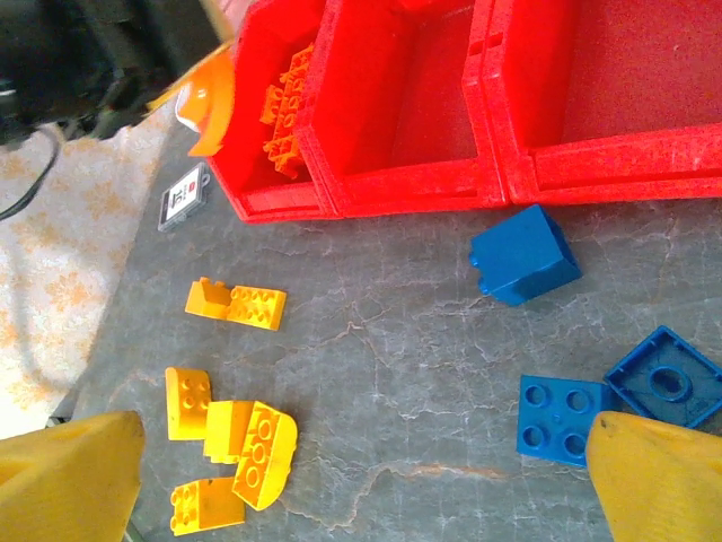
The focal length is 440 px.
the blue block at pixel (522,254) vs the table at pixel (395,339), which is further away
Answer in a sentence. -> That would be the table.
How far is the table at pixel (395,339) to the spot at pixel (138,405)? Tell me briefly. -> 34 centimetres or so.
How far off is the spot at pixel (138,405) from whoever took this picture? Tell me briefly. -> Maybe 47 centimetres.
